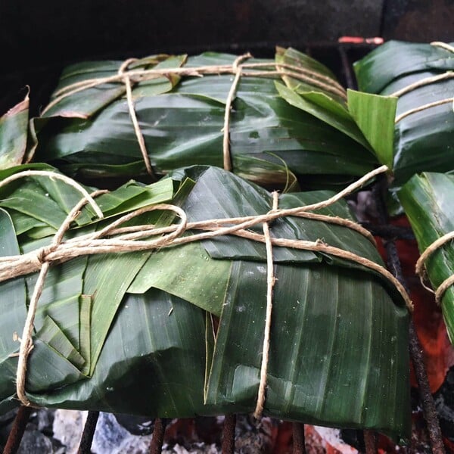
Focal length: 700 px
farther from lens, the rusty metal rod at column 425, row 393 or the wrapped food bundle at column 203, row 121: the wrapped food bundle
